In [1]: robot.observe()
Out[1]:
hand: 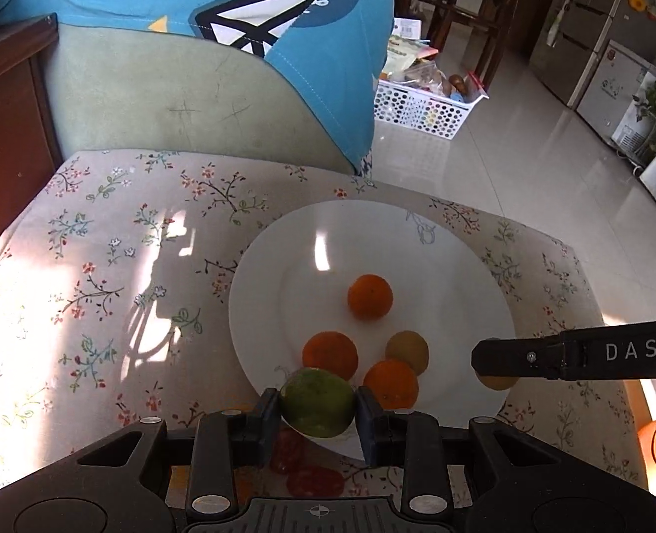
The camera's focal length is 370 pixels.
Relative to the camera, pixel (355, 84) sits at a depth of 28.0 centimetres.
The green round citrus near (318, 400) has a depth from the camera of 13.5 centimetres.
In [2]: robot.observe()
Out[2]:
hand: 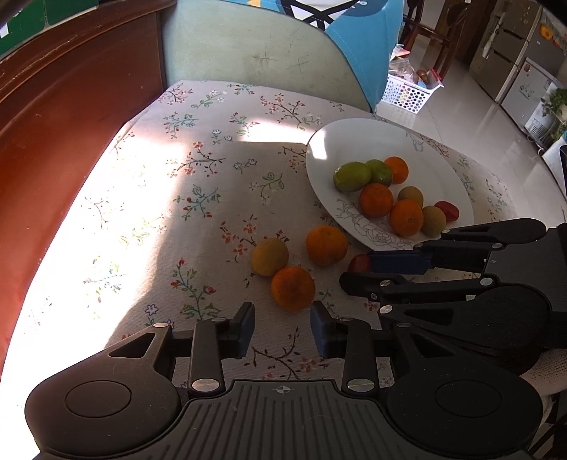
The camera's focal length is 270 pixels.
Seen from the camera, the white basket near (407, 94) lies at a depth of 99.1 centimetres.
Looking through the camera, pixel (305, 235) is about 22.4 centimetres away.
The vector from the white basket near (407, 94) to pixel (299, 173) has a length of 111.8 centimetres.
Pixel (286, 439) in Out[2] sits 4.4 centimetres from the camera.
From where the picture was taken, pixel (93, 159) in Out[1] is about 30.3 centimetres away.
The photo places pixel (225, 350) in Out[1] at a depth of 22.0 centimetres.
